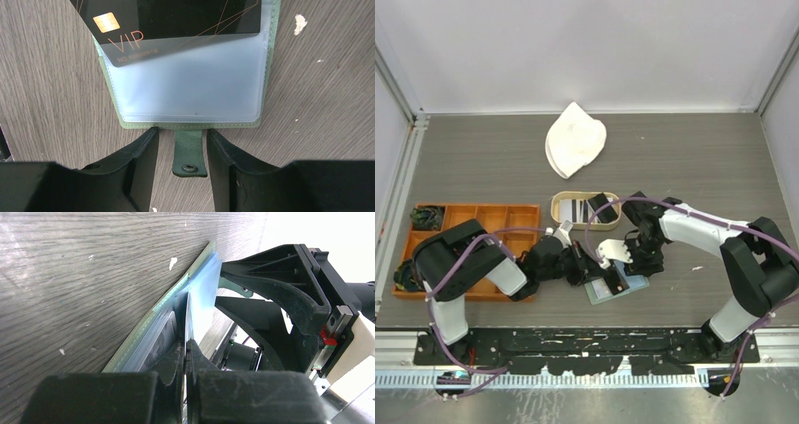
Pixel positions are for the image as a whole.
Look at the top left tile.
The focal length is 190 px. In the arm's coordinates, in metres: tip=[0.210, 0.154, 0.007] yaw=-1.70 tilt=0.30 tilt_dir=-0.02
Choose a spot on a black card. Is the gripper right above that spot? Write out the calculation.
Black card: at (176, 18)
Spot straight below the gripper: (181, 131)
Gap right in the picture ≈ -0.001 m
Gap up in the picture ≈ 0.082 m
Picture right, in the arm's axes = (cos(yaw), sin(yaw)) = (cos(-1.70), sin(-1.70)) = (-0.129, -0.992)
Picture up, in the arm's axes = (-sin(yaw), cos(yaw)) = (0.992, -0.129)
Move = gap right × picture right + gap up × picture up = -0.001 × (-0.129, -0.992) + 0.082 × (0.992, -0.129) = (0.081, -0.010) m
Target = tip + move = (0.210, 0.154) + (0.081, -0.010) = (0.291, 0.144) m
Length of the move = √(0.081² + (-0.010)²) = 0.082 m
Lined up (within 0.02 m)? 0.082 ≥ 0.02, so no
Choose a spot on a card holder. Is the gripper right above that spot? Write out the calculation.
Card holder: at (234, 126)
Spot straight below the gripper: (181, 131)
Gap right in the picture ≈ 0.039 m
Gap up in the picture ≈ 0.012 m
Picture right, in the arm's axes = (cos(yaw), sin(yaw)) = (cos(-1.70), sin(-1.70)) = (-0.129, -0.992)
Picture up, in the arm's axes = (-sin(yaw), cos(yaw)) = (0.992, -0.129)
Move = gap right × picture right + gap up × picture up = 0.039 × (-0.129, -0.992) + 0.012 × (0.992, -0.129) = (0.007, -0.040) m
Target = tip + move = (0.210, 0.154) + (0.007, -0.040) = (0.217, 0.114) m
Length of the move = √(0.007² + (-0.040)²) = 0.041 m
Lined up (within 0.02 m)? 0.041 ≥ 0.02, so no
